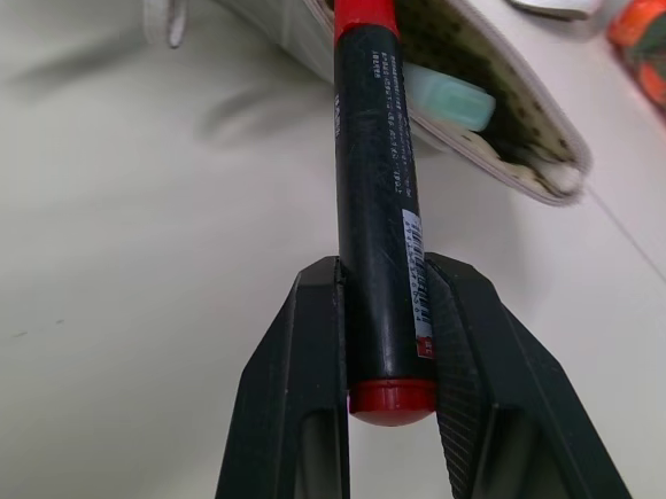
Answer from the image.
Operator: Estimate depth: pixel 616,231.
Robot: 10.5 inches.
Operator: In terms of distance to the camera, which is greater: pixel 591,38 or pixel 345,219?
Robot: Pixel 591,38.
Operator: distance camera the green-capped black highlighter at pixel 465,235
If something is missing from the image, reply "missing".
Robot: missing
Operator: So how far away from us is the slim black-barrelled red marker at pixel 374,189 in this picture? If something is missing from the image, reply "missing".
Robot: 3.8 inches.
